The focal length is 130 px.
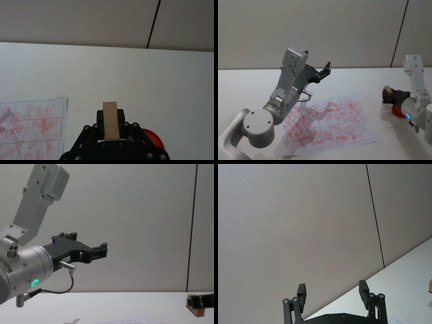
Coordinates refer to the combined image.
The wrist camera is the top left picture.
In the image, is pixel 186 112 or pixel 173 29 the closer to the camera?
pixel 186 112

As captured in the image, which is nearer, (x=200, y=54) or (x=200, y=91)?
(x=200, y=91)

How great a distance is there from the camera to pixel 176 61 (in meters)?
0.30

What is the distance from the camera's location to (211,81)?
0.893 feet

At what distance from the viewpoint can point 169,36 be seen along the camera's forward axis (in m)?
0.31

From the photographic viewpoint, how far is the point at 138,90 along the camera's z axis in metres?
0.27

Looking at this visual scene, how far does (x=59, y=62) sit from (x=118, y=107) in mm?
172

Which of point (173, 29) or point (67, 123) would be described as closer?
point (67, 123)

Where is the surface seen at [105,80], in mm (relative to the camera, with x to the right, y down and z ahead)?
(-3, 0, 281)

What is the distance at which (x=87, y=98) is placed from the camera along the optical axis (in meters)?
0.26

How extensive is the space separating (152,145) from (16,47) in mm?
372

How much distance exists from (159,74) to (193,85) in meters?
0.07

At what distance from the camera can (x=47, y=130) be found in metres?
0.23

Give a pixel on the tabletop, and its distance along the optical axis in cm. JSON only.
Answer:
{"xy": [150, 76], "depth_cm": 28.1}

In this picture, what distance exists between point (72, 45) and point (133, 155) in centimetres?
29.6

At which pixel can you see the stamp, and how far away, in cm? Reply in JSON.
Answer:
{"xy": [110, 120], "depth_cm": 15.3}

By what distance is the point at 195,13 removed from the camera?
0.863 feet

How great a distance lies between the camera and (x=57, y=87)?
27.5 centimetres

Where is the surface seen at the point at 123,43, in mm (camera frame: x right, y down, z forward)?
(46, -95, 344)
